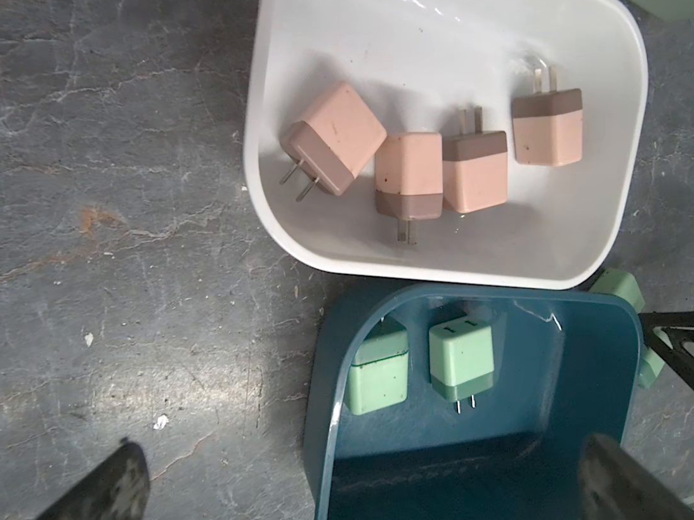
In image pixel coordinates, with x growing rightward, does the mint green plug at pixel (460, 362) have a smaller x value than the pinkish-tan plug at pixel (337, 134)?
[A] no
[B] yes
[A] no
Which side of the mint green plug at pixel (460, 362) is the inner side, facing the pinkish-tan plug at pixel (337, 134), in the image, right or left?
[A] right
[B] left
[B] left
